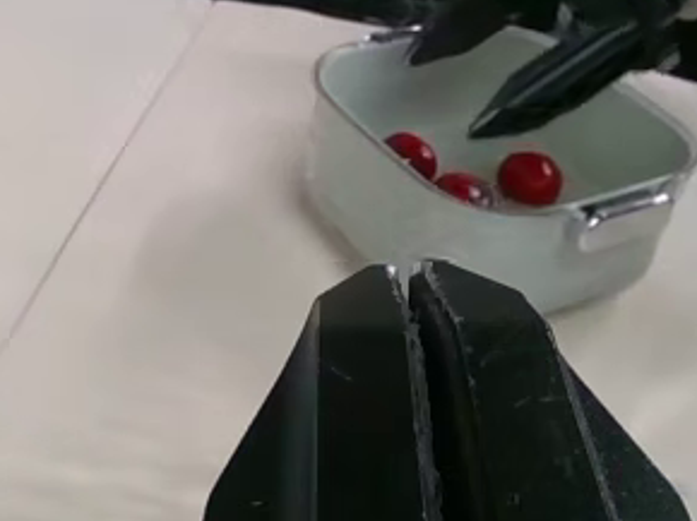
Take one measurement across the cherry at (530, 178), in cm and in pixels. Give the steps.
True size: about 2.8 cm
Edge pixels: (498, 178), (561, 178)
Size in the image = 561 - 498 = 63 px
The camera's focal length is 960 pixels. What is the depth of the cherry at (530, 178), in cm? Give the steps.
Depth = focal length * true size / size in the image = 960 * 2.8 / 63 = 42.7 cm
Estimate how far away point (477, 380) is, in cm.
7.0
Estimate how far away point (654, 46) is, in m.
0.35
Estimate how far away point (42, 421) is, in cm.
34.2
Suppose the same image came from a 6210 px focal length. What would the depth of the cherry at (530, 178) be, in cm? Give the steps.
Depth = focal length * true size / size in the image = 6210 * 2.8 / 63 = 276.0 cm
